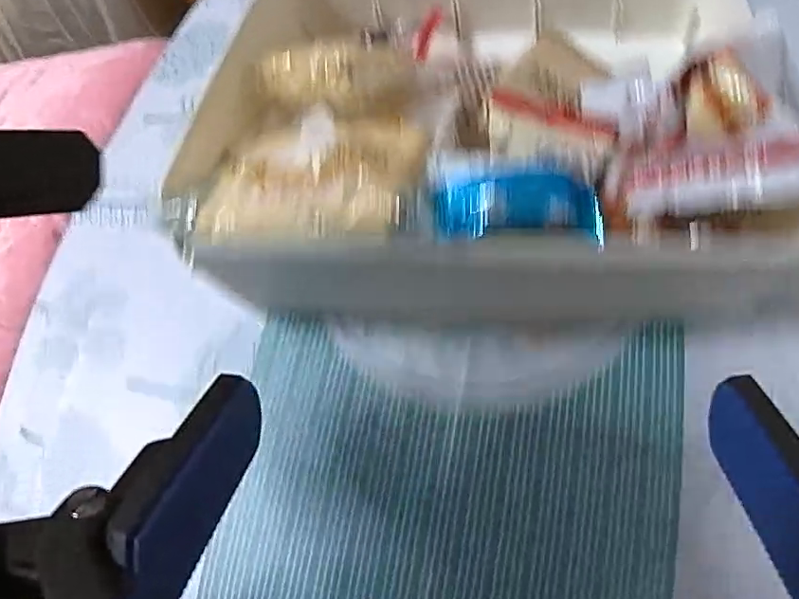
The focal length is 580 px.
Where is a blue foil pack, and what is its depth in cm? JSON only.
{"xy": [474, 207], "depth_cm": 25.3}
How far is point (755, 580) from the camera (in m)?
0.217
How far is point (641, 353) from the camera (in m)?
0.291
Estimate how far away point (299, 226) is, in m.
0.243
